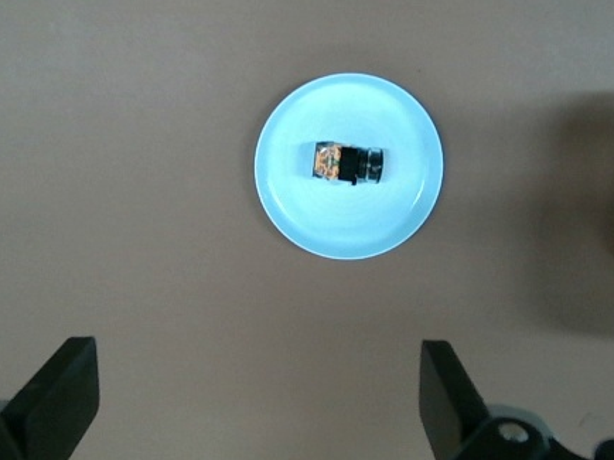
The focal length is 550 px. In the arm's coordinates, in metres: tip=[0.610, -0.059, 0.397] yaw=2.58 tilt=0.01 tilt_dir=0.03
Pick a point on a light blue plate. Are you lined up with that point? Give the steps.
Light blue plate: pixel (337, 220)
Where the gripper would land: (286, 188)
Gap right in the picture ≈ 0.051 m
Gap up in the picture ≈ -0.034 m
Picture right, in the arm's axes = (cos(yaw), sin(yaw)) = (cos(2.58), sin(2.58)) = (-0.846, 0.533)
Picture up, in the arm's axes = (-sin(yaw), cos(yaw)) = (-0.533, -0.846)
Move = gap right · picture right + gap up · picture up = 0.051 · (-0.846, 0.533) + (-0.034) · (-0.533, -0.846) = (-0.025, 0.056) m
Target = tip + move = (0.610, -0.059) + (-0.025, 0.056) = (0.585, -0.003) m
Distance to move = √((-0.025)² + 0.056²) = 0.061 m
Lined up (within 0.02 m)? 0.061 ≥ 0.02, so no
